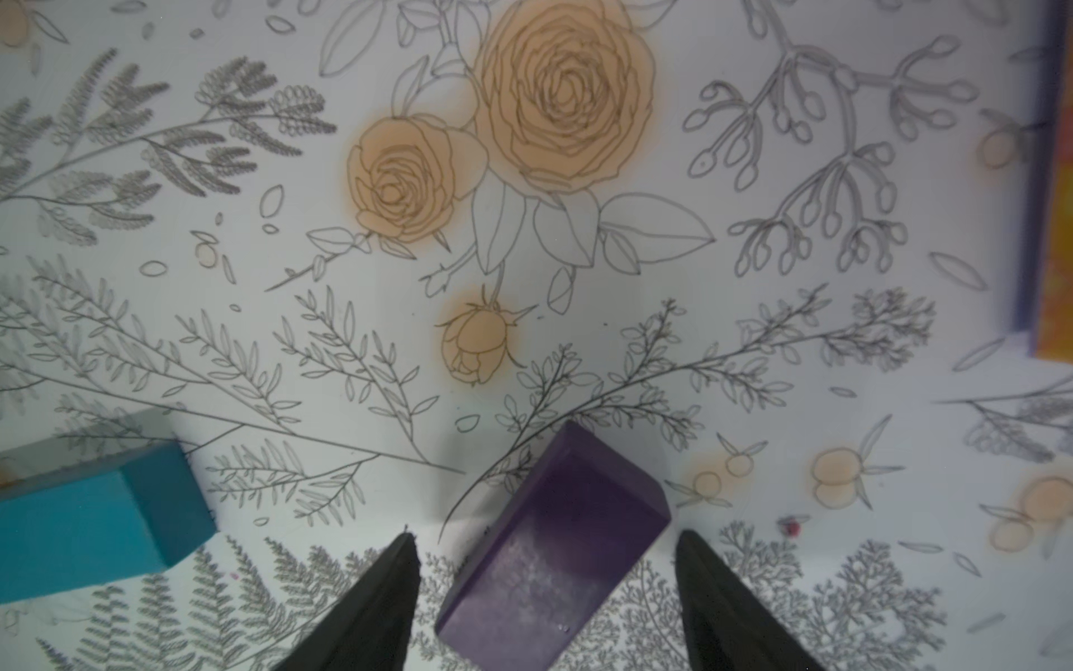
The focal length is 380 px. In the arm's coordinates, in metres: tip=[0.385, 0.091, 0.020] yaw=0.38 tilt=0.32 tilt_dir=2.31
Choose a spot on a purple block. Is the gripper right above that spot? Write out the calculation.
Purple block: pixel (587, 513)
Going straight down, the gripper lands at: (543, 552)
Error right in the image ≈ 0.010 m
Error up in the image ≈ 0.017 m
Image right, in the arm's axes = (cos(yaw), sin(yaw)) = (cos(0.38), sin(0.38)) = (0.929, 0.371)
Image up, in the arm's axes = (-sin(yaw), cos(yaw)) = (-0.371, 0.929)
Move = error right * image right + error up * image up = 0.010 * (0.929, 0.371) + 0.017 * (-0.371, 0.929) = (0.003, 0.020) m
Goal = tip + move = (0.385, 0.091) + (0.003, 0.020) = (0.388, 0.111) m
Distance to move = sqrt(0.003^2 + 0.020^2) = 0.02022 m
Lined up (within 0.02 m)? 0.02022 >= 0.02, so no
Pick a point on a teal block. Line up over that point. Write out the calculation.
Teal block: pixel (106, 520)
Going straight down, the gripper lands at: (543, 552)
Error right in the image ≈ -0.117 m
Error up in the image ≈ 0.005 m
Image right, in the arm's axes = (cos(yaw), sin(yaw)) = (cos(0.38), sin(0.38)) = (0.929, 0.371)
Image up, in the arm's axes = (-sin(yaw), cos(yaw)) = (-0.371, 0.929)
Move = error right * image right + error up * image up = -0.117 * (0.929, 0.371) + 0.005 * (-0.371, 0.929) = (-0.111, -0.039) m
Goal = tip + move = (0.385, 0.091) + (-0.111, -0.039) = (0.274, 0.052) m
Distance to move = sqrt((-0.111)^2 + (-0.039)^2) = 0.118 m
Lined up already (within 0.02 m)? 0.118 >= 0.02, so no
